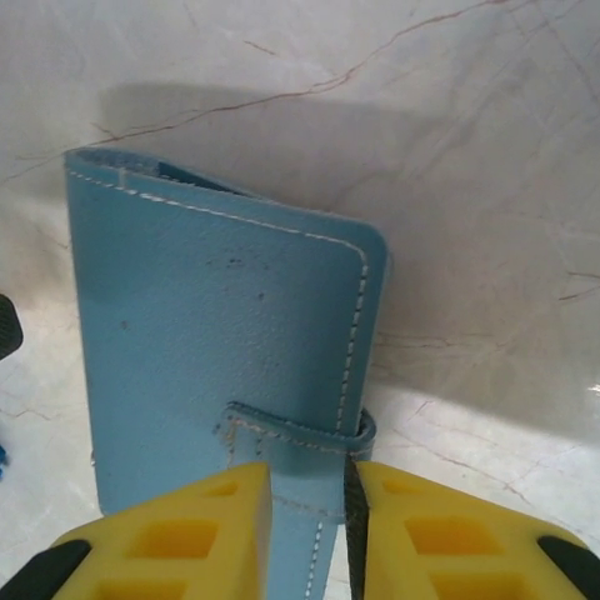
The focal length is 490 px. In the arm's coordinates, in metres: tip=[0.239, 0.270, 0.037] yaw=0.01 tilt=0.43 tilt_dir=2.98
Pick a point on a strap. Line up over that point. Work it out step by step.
Strap: pixel (289, 431)
Going straight down, the gripper lands at: (316, 474)
Offset right in the picture ~ -0.005 m
Offset up in the picture ~ 0.009 m
Picture right, in the arm's axes = (cos(yaw), sin(yaw)) = (cos(0.01), sin(0.01)) = (1.000, 0.010)
Picture up, in the arm's axes = (-sin(yaw), cos(yaw)) = (-0.010, 1.000)
Move = offset right * picture right + offset up * picture up = -0.005 * (1.000, 0.010) + 0.009 * (-0.010, 1.000) = (-0.005, 0.009) m
Target = tip + move = (0.239, 0.270) + (-0.005, 0.009) = (0.234, 0.279) m
Length of the move = sqrt((-0.005)**2 + 0.009**2) = 0.010 m
Already lined up (within 0.02 m)? 0.010 < 0.02, so yes
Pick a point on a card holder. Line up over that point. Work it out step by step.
Card holder: pixel (209, 339)
Going straight down, the gripper lands at: (316, 474)
Offset right in the picture ~ -0.022 m
Offset up in the picture ~ 0.025 m
Picture right, in the arm's axes = (cos(yaw), sin(yaw)) = (cos(0.01), sin(0.01)) = (1.000, 0.010)
Picture up, in the arm's axes = (-sin(yaw), cos(yaw)) = (-0.010, 1.000)
Move = offset right * picture right + offset up * picture up = -0.022 * (1.000, 0.010) + 0.025 * (-0.010, 1.000) = (-0.022, 0.025) m
Target = tip + move = (0.239, 0.270) + (-0.022, 0.025) = (0.217, 0.295) m
Length of the move = sqrt((-0.022)**2 + 0.025**2) = 0.033 m
Already lined up (within 0.02 m)? 0.033 >= 0.02, so no
